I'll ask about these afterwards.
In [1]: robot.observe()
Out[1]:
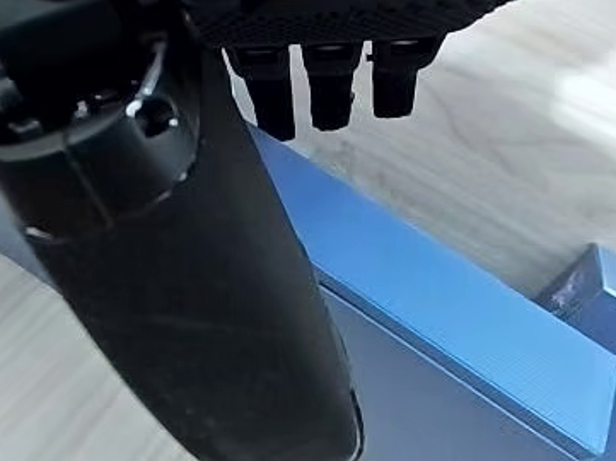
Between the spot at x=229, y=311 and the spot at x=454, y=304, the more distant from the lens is the spot at x=454, y=304.
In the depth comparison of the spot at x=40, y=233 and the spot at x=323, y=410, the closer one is the spot at x=40, y=233.
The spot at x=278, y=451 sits 3.4 inches from the camera.
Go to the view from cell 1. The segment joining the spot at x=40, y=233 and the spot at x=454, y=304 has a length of 4.7 inches.
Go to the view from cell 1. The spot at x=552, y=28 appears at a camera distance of 7.7 inches.
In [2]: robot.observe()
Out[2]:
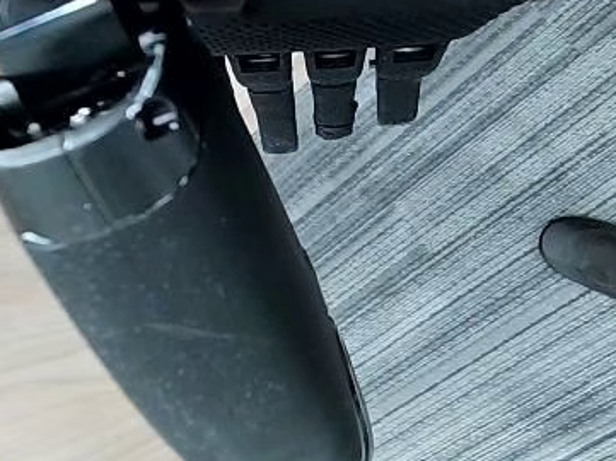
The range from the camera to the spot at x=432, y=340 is 25.3 inches.
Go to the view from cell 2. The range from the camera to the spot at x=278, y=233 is 2.9 inches.
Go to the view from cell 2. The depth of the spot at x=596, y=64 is 22.3 inches.
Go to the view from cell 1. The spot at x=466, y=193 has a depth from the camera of 9.6 inches.
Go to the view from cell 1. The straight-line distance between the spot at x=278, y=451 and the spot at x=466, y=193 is 7.2 inches.
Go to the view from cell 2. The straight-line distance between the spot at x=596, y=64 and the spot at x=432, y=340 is 14.1 inches.
